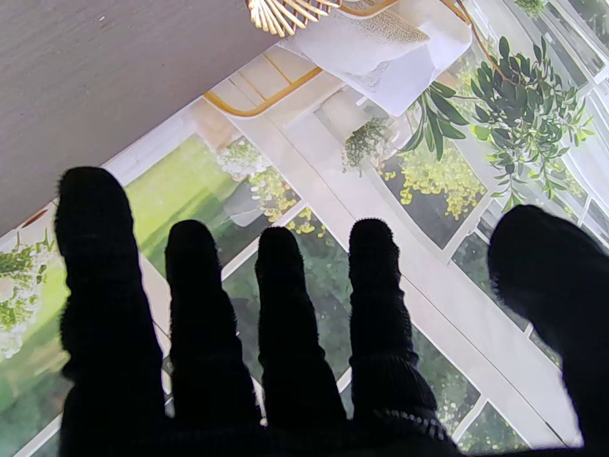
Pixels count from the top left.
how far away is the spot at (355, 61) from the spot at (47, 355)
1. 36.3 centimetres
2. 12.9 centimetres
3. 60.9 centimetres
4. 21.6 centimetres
3
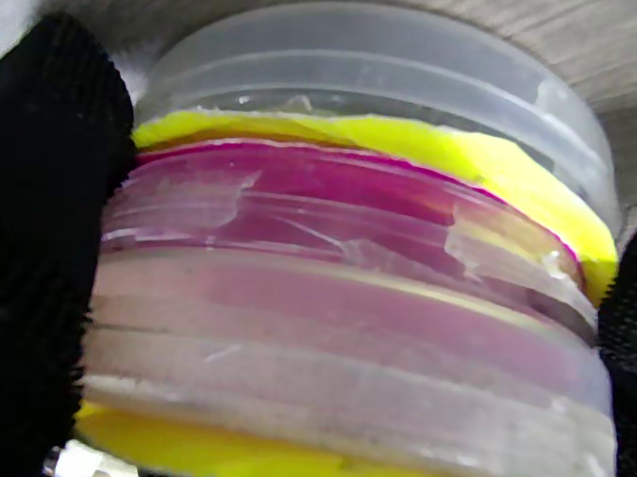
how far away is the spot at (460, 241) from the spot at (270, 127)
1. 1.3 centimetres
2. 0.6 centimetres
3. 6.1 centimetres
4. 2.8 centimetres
4
